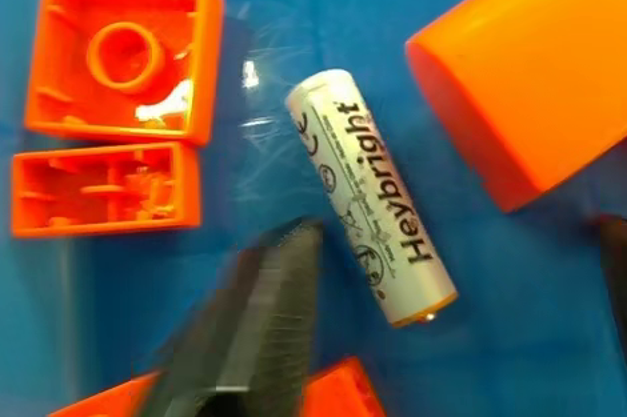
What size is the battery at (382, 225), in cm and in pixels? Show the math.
Actual size ≈ 4.9 cm
Edges: (311, 76), (428, 320)
Apparent size = √((428 - 311)² + (320 - 76)²) = 271 px
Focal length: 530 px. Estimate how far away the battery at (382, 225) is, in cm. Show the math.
Depth = focal length × actual size / apparent size = 530 × 4.9 / 271 = 9.6 cm
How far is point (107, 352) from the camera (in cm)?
10.2
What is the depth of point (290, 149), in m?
0.110
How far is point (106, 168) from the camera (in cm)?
9.8
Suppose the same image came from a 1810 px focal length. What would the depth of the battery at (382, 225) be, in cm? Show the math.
Depth = focal length × actual size / apparent size = 1810 × 4.9 / 271 = 32.7 cm
